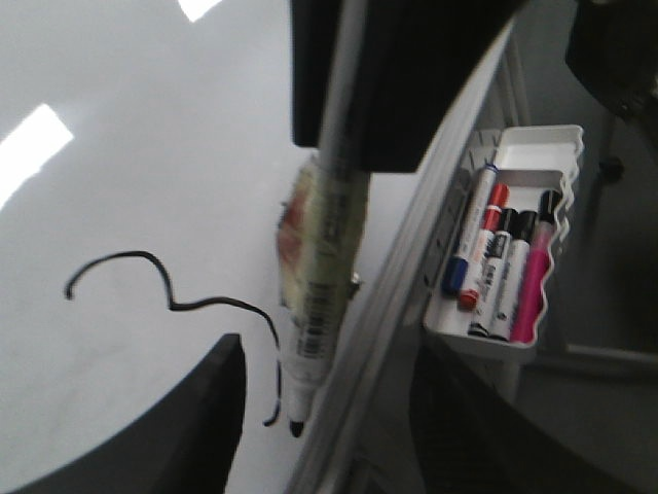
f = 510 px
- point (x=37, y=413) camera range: 18.4 centimetres
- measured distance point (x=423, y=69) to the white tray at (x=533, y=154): 50.9 centimetres
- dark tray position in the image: dark tray not found
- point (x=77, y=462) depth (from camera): 6.5 centimetres
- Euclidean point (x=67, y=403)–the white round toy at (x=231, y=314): no white round toy in view
